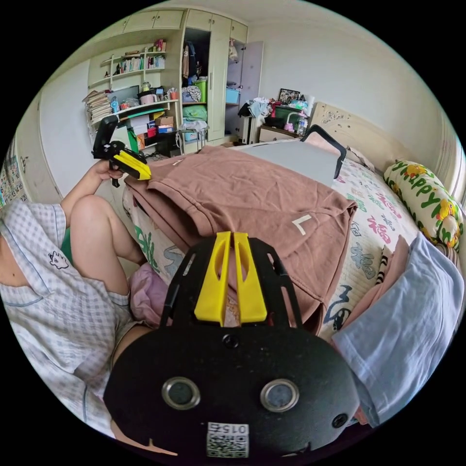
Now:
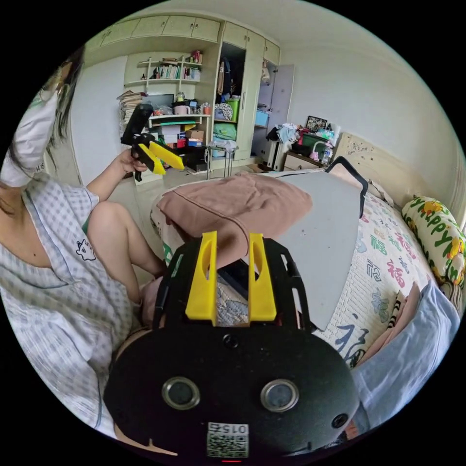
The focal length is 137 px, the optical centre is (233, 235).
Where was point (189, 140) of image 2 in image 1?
[159, 127]
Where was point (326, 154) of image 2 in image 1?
[301, 124]
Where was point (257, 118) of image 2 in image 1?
[227, 96]
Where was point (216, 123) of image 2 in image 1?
[185, 106]
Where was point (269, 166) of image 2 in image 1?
[244, 142]
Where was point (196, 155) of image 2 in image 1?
[168, 141]
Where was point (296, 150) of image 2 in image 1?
[270, 123]
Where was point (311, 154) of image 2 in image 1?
[286, 125]
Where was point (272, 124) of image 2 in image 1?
[243, 101]
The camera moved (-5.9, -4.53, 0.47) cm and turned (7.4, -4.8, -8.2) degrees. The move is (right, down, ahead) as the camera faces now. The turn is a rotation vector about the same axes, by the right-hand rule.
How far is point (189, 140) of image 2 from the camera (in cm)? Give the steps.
In image 1: (159, 127)
Lens distortion: too large to triangulate
Depth ≈ 179.3 cm
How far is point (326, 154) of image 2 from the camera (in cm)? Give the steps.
In image 1: (301, 124)
Lens distortion: too large to triangulate
Depth ≈ 148.7 cm
